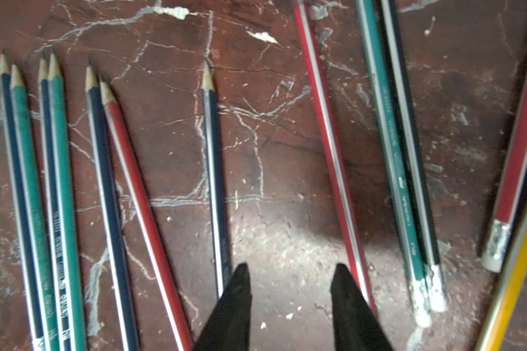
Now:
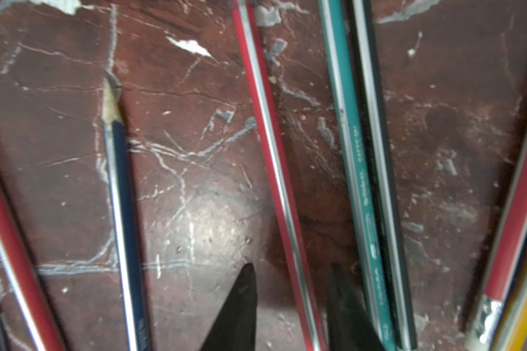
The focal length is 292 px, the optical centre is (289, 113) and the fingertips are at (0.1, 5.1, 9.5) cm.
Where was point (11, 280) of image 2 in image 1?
[134, 209]
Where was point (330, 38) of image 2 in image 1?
[364, 24]
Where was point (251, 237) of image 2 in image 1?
[306, 176]
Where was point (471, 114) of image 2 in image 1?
[477, 77]
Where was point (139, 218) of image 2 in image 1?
[223, 163]
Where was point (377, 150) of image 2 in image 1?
[402, 106]
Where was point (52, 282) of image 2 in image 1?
[160, 212]
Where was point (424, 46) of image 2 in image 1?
[437, 27]
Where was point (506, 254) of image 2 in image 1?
[511, 186]
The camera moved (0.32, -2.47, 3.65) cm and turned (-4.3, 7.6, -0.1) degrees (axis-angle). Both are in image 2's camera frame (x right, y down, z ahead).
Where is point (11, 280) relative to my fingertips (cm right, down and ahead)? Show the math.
Same point in image 1: (134, 209)
Lens distortion: small
With the camera's turn undone = (134, 209) rotated by (4.3, -7.6, 0.1) degrees = (84, 192)
Parallax in y = 192 - 280 = -88 px
Pixels from centre = 192 - 113 = 79 px
Depth = (focal length * move down - pixels from centre * move ahead) / parallax = (292 * (-2.47) - 79 * 3.65) / (-88) = (-721.24 - 288.35) / (-88) = -1009.59 / (-88) = 11.5 cm
Right of the camera ~ -11.0 cm
Down from the camera ~ 6.2 cm
Offset = (right, down, depth) - fingertips = (-11.0, 6.2, 11.5) - (0.1, 5.1, 9.5) = (-11.1, 1.1, 2.0) cm
Between the fingers? no
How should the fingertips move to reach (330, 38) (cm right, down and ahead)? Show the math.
Same point in image 1: (364, 24)
Lens distortion: small, but non-square pixels can throw off triangulation
Depth ~ 9.4 cm
Right of the camera = (x - centre x) * depth / focal length = (330 - 289) * 9.4 / 292 = 1.3 cm
Down from the camera = (y - centre y) * depth / focal length = (38 - 113) * 9.4 / 292 = -2.4 cm
Offset = (right, down, depth) - fingertips = (1.3, -2.4, 9.4) - (0.1, 5.1, 9.5) = (1.2, -7.5, -0.1) cm
Between the fingers? no
